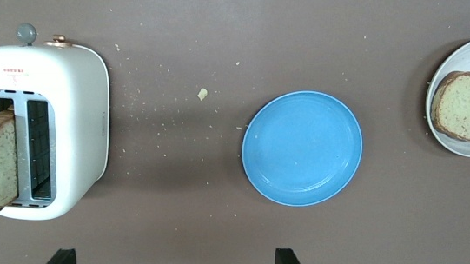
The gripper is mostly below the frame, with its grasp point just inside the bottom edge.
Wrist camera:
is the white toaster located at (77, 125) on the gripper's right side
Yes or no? no
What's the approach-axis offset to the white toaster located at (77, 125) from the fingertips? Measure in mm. Around 262 mm forward.
